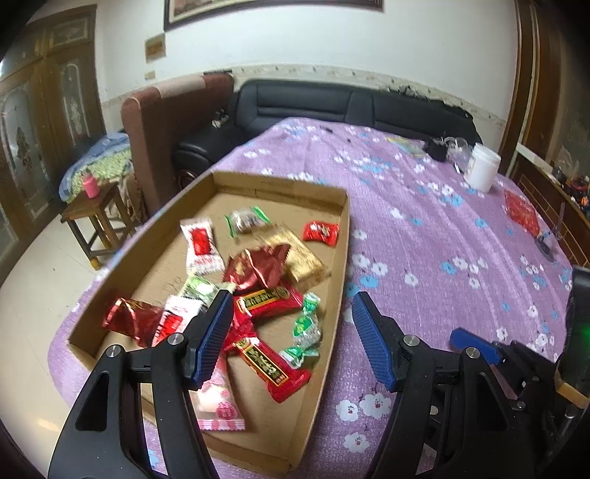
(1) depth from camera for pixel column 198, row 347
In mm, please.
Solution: 71 millimetres
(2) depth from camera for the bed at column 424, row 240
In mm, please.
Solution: 277 millimetres
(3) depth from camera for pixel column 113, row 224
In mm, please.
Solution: 1296 millimetres
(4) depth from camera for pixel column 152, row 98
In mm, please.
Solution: 851 millimetres
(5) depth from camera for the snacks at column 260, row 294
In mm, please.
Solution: 183 millimetres
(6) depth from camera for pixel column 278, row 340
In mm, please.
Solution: 174 millimetres
